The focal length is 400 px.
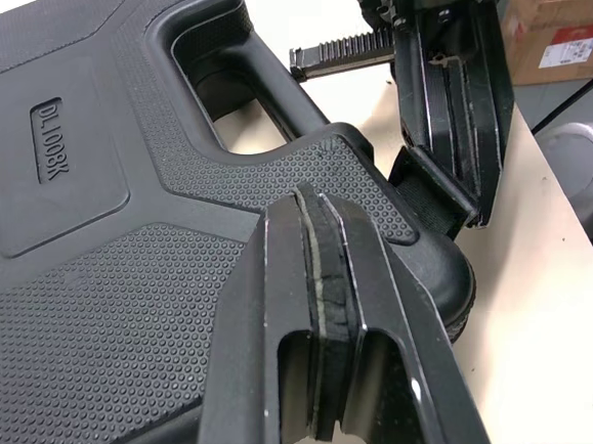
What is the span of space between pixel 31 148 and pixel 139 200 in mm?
56

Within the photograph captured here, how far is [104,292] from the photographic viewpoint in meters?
0.102

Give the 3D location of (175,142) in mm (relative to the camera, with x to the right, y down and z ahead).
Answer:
(-39, -26, 130)

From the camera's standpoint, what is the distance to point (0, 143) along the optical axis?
0.473 ft

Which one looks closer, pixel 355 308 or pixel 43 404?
pixel 355 308

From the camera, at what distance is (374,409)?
6.1 centimetres

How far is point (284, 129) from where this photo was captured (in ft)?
0.608

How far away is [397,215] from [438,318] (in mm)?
48

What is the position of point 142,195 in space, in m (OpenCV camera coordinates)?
(-0.046, -0.008, 0.119)

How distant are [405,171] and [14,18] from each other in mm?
204

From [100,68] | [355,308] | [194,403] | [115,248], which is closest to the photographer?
[355,308]

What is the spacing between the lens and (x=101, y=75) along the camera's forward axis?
15.9 centimetres

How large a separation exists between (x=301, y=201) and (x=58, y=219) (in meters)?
0.076

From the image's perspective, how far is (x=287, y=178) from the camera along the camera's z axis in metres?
0.116

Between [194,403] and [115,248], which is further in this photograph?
[115,248]

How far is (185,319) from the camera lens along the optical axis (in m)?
0.094

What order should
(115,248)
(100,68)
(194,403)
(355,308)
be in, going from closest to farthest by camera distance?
(355,308), (194,403), (115,248), (100,68)

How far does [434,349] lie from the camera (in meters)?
0.057

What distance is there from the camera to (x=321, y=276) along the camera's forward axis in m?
0.064

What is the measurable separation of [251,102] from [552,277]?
0.160m

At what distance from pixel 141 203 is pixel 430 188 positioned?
92 millimetres

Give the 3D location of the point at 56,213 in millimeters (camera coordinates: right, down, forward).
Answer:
(-73, -3, 121)
